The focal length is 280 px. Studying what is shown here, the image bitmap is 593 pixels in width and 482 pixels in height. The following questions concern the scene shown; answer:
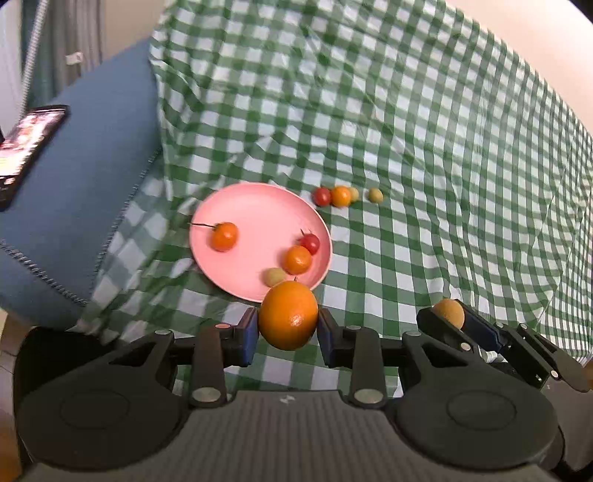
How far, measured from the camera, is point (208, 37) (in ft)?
1.412

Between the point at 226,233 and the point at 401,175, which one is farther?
the point at 401,175

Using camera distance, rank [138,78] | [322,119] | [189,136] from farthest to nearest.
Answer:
[322,119], [189,136], [138,78]

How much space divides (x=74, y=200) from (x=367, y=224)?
44.4 cm

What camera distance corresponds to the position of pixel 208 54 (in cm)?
44.5

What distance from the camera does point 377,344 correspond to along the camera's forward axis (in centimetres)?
8.7

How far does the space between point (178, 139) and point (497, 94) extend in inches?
32.68

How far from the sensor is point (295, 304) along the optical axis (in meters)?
0.136

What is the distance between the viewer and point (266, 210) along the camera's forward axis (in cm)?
42.4

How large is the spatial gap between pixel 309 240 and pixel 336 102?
0.362m

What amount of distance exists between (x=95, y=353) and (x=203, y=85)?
0.505 metres

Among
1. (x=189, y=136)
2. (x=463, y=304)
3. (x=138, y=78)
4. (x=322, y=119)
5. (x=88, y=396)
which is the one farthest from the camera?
(x=322, y=119)

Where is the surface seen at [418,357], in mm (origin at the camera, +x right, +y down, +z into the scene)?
(42, 35, 76)

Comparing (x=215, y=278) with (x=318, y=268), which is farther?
(x=318, y=268)

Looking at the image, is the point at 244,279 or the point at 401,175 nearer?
the point at 244,279

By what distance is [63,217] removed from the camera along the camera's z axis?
20.4 centimetres

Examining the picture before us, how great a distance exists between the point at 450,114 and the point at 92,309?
2.696 feet

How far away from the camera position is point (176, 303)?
313 millimetres

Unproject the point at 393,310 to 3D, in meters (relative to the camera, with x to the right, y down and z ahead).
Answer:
(0.156, 0.094, 0.386)

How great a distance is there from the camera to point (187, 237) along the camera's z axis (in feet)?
1.181

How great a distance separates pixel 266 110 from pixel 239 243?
1.071 ft

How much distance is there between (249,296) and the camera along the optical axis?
0.339 metres

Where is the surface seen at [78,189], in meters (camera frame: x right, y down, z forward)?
(-0.222, -0.061, 0.223)
